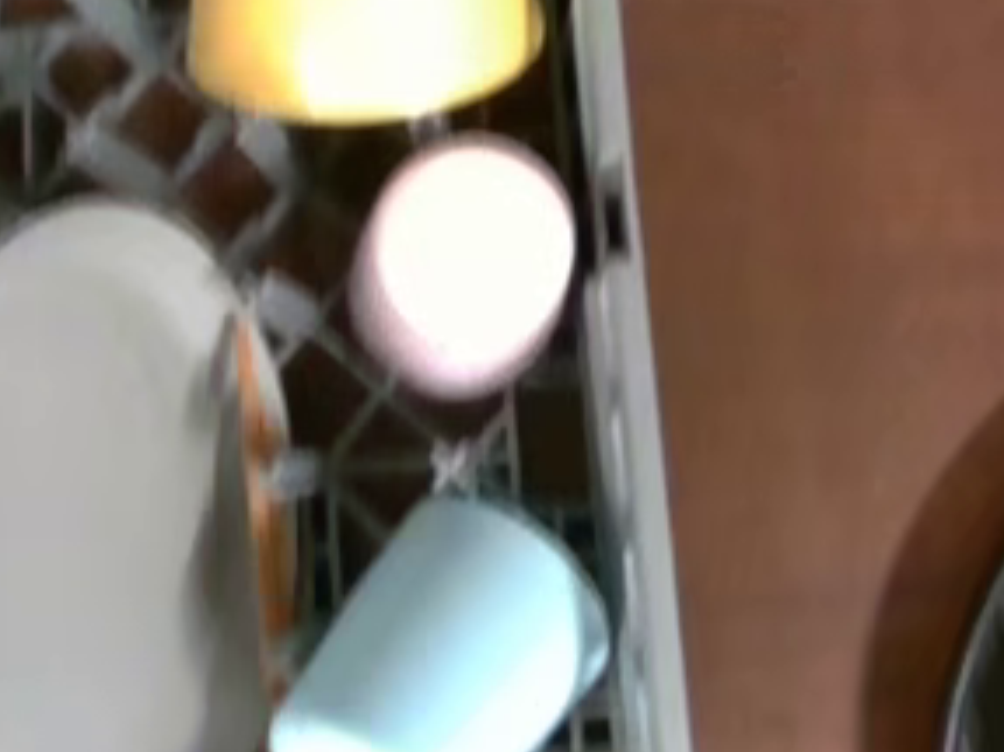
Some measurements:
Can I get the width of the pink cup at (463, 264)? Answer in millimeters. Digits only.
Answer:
62
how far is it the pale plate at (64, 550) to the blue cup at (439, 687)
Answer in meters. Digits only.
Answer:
0.108
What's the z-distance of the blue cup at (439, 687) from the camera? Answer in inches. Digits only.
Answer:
11.9
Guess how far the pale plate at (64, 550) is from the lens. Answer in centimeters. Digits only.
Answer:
30.9
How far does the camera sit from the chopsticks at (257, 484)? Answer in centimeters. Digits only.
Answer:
35.1
